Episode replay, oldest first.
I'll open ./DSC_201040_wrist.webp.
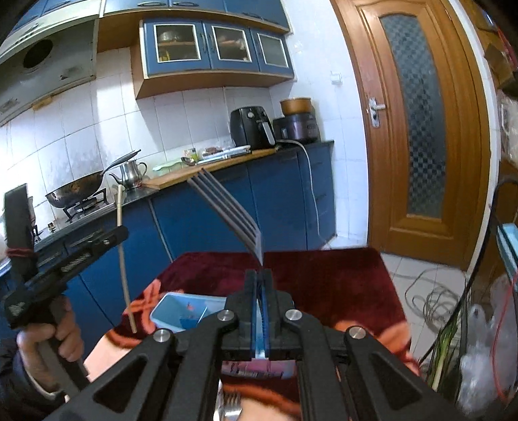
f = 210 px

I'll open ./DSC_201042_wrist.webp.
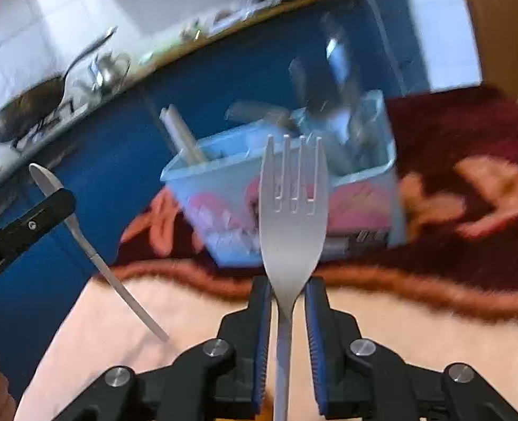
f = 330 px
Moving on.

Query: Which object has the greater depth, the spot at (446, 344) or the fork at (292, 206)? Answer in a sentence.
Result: I think the spot at (446, 344).
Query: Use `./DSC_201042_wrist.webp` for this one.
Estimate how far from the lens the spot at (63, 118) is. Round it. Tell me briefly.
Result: 0.84 metres.
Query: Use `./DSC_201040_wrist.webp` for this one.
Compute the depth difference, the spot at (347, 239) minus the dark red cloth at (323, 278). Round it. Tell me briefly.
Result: 1.18 metres, approximately.
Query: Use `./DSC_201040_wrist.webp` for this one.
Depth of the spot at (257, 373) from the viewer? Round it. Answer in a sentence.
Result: The depth is 0.22 metres.
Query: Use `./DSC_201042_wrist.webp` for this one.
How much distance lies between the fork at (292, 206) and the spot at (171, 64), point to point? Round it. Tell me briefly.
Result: ~0.74 metres
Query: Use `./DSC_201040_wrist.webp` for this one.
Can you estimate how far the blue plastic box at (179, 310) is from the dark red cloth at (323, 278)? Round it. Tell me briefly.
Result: Just about 0.28 metres.
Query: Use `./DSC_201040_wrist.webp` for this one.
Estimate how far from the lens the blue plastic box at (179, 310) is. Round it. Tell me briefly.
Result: Roughly 0.28 metres.
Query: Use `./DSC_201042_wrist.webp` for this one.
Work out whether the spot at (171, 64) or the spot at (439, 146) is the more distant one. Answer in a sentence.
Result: The spot at (171, 64) lies farther out.
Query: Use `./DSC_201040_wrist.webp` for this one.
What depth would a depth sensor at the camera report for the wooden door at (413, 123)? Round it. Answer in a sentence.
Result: Its depth is about 0.85 metres.
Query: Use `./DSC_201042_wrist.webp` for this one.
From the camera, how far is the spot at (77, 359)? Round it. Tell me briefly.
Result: Roughly 0.29 metres from the viewpoint.
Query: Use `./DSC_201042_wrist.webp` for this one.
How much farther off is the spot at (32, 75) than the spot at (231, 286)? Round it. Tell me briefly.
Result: 0.63 metres more distance.
